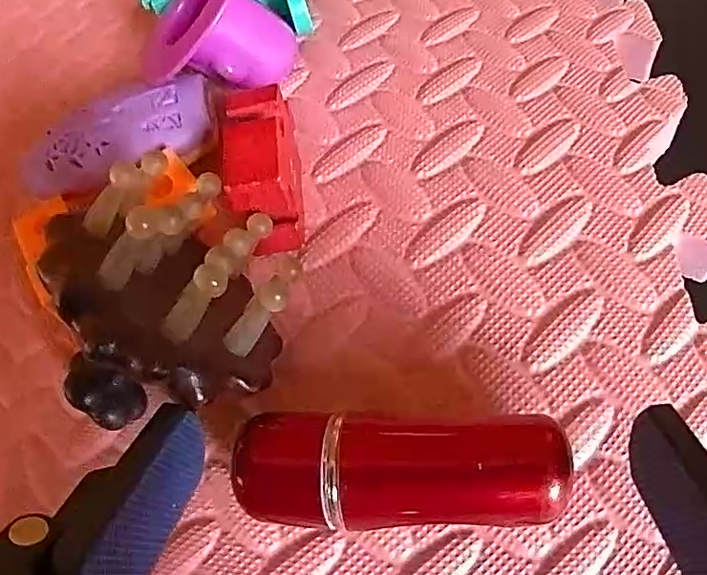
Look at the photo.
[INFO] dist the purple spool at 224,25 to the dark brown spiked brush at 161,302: 10 cm
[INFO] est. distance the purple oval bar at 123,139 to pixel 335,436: 11 cm
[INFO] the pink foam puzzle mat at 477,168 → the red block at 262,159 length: 7 cm
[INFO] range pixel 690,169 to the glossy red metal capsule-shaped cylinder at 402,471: 13 cm
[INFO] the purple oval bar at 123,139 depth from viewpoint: 17 cm
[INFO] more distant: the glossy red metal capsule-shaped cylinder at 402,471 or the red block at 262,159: The red block
